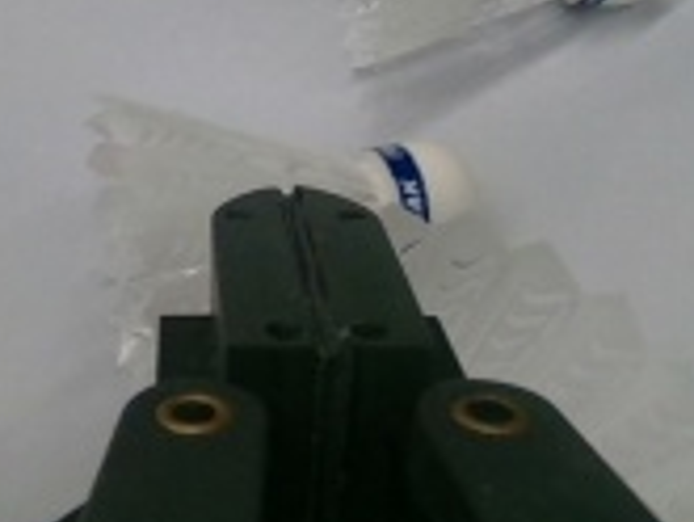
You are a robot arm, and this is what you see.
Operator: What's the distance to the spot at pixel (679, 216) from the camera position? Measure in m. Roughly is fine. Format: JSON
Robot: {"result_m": 0.21}
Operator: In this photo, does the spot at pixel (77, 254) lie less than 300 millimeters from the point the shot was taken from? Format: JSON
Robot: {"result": true}
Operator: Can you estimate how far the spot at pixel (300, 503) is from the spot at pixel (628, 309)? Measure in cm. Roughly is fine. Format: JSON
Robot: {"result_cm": 13}
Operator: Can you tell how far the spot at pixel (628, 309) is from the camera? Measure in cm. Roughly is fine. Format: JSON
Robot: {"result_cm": 20}
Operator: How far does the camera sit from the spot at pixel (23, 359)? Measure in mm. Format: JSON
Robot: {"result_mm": 200}
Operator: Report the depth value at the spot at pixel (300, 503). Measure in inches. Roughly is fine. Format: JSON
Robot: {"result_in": 3}
